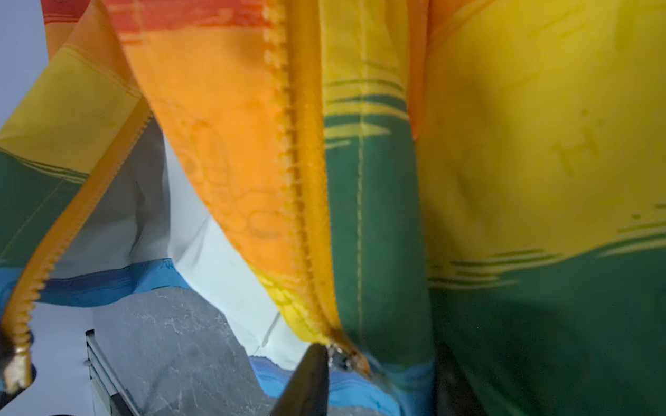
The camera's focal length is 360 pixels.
Operator: I'd like the distance from the camera to the surface at (506, 83). [mm]
Robot: Depth: 71mm.
Operator: Quick one: depth of the surface at (597, 35), in mm?
Robot: I'd estimate 58mm.
Operator: How far away from the viewer does the surface at (124, 28) sit, in mm?
Robot: Looks like 69mm.
Operator: So how far is the surface at (563, 412) from the surface at (124, 28), in mm?
Robot: 121mm
Operator: Distance of the surface at (90, 413) relative to the surface at (506, 83), in mm?
Robot: About 892mm.
Operator: the depth at the surface at (640, 236), in mm?
Robot: I'd estimate 63mm.
Operator: Along the viewing direction, how far away is the surface at (90, 413), in mm?
Robot: The surface at (90, 413) sits about 744mm away.
